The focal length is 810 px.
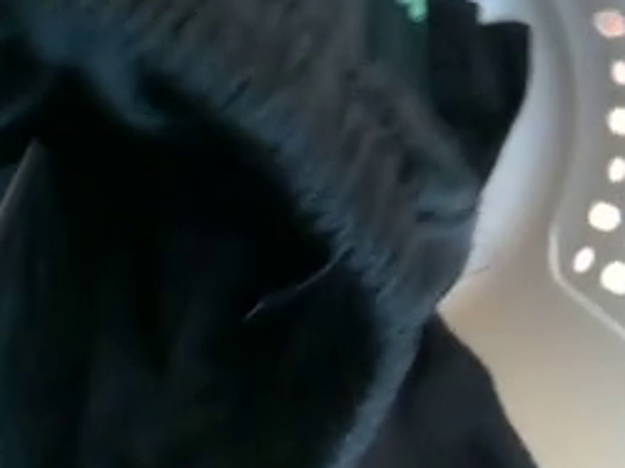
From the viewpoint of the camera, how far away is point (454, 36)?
0.529 meters

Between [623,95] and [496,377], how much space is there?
191 millimetres

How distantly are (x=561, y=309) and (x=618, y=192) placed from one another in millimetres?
82

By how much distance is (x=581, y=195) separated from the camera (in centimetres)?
53.8

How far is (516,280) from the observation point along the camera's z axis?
22.14 inches

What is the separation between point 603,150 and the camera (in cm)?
52.3

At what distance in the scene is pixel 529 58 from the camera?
0.544m

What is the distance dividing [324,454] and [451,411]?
282 mm

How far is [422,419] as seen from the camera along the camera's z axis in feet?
1.280

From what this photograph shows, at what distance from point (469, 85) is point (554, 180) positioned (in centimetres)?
8.8

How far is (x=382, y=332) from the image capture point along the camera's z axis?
133 millimetres

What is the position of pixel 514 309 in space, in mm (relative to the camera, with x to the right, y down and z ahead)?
(135, 51, 549)

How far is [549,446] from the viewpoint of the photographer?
45.4 cm

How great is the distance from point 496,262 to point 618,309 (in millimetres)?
103

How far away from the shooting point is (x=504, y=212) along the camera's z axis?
0.573 m

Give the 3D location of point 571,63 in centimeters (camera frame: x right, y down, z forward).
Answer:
(16.8, -11.1, 53.1)

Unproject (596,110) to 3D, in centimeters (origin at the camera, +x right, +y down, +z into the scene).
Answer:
(18.3, -8.0, 52.6)
